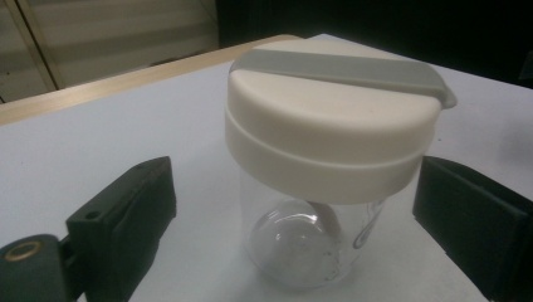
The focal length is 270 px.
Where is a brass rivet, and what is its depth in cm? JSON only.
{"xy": [27, 248], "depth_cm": 5.7}
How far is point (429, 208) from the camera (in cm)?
7.9
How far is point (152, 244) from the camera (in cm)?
7.9
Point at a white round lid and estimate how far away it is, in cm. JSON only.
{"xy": [333, 107], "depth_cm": 8.3}
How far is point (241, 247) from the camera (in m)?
0.17
